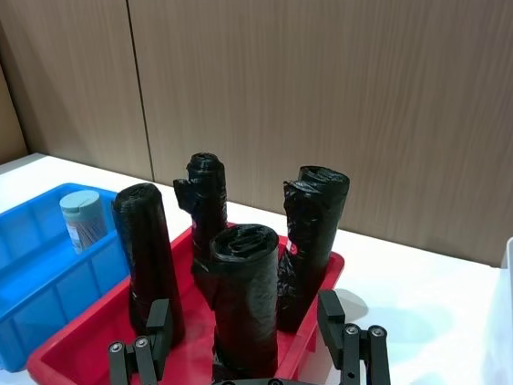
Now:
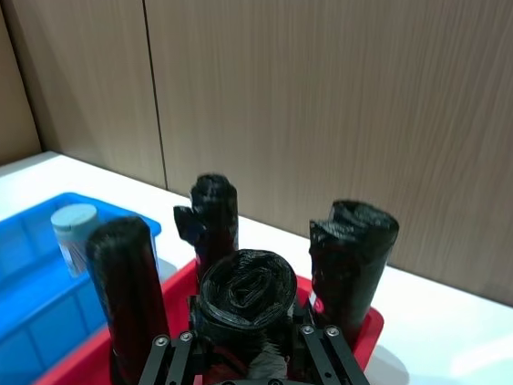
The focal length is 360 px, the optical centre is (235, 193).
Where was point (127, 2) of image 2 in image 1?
[113, 12]
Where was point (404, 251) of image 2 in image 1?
[363, 218]
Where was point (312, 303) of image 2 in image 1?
[289, 248]
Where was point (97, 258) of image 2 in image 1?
[123, 212]
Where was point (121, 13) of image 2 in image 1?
[108, 22]
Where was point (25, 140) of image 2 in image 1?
[11, 143]
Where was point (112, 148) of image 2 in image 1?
[100, 146]
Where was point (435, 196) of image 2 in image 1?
[384, 169]
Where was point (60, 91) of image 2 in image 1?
[47, 95]
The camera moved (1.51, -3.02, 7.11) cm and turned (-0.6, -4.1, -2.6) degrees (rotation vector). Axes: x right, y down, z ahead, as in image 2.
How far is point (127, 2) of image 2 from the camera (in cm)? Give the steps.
Match in image 1: (113, 12)
Lens distortion: small
Corrected for the turn = (113, 12) rotated by (0.6, 4.1, 2.6) degrees = (149, 6)
Disparity in x = 149 - 127 = 22 px
Pixels from centre = 149 - 235 = -86 px
Depth = (focal length * move right - pixels from centre * move ahead) / disparity = (360 * 1.51 - (-86) * 7.11) / 22 = (543.6 - (-611.46)) / 22 = 1155.06 / 22 = 52.5 cm
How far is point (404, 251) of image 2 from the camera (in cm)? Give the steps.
Match in image 1: (363, 218)
Lens distortion: small
Corrected for the turn = (363, 218) rotated by (0.6, 4.1, 2.6) degrees = (391, 221)
Disparity in y = 221 - 251 = -30 px
Pixels from centre = 221 - 193 = 28 px
Depth = (focal length * move down - pixels from centre * move ahead) / disparity = (360 * (-3.02) - 28 * 7.11) / (-30) = (-1087.2 - 199.08) / (-30) = -1286.28 / (-30) = 42.9 cm
